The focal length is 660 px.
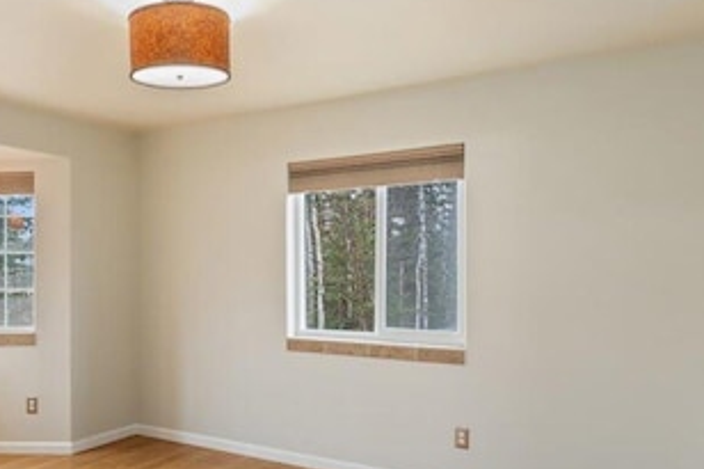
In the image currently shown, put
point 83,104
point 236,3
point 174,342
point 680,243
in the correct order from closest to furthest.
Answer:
point 236,3
point 680,243
point 83,104
point 174,342

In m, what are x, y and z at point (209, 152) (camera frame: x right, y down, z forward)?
(-1.10, -0.61, 4.90)

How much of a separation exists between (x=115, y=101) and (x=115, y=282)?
1.47 m

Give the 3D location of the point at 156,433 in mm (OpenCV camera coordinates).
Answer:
(-1579, 1599, 5017)

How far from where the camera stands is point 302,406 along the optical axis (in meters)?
4.47

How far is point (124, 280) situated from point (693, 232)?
3766 millimetres

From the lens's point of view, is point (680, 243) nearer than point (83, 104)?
Yes

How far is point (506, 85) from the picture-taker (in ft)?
13.1

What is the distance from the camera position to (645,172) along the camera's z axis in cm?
365

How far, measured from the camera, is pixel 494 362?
12.9ft

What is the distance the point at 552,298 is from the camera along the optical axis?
12.5 ft

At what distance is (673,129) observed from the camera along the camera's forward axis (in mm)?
3606

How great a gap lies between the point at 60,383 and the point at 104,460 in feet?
2.16

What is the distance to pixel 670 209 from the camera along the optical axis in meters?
3.59

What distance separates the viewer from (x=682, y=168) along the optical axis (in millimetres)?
3577

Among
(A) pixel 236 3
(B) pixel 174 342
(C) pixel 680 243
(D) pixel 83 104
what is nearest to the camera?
(A) pixel 236 3

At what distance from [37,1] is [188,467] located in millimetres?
3068

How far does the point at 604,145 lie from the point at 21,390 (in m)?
4.12

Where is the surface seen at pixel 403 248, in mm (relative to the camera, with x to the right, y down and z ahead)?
(295, 98, 4343)

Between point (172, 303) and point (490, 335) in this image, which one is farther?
point (172, 303)

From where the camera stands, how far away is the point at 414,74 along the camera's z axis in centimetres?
398

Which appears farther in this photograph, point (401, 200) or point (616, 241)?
point (401, 200)

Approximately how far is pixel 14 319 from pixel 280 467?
226 cm
